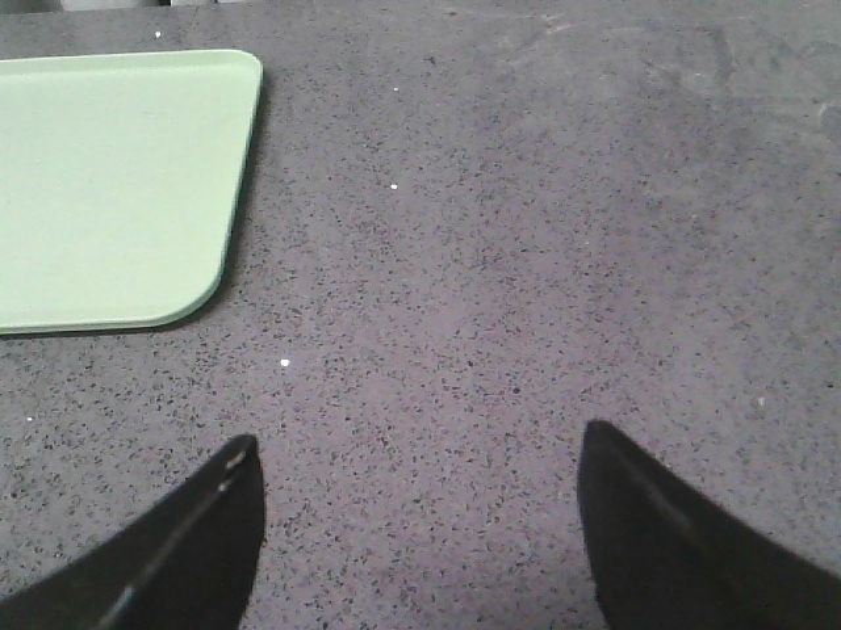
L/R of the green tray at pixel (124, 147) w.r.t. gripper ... left
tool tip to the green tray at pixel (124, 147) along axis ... 35.1 cm
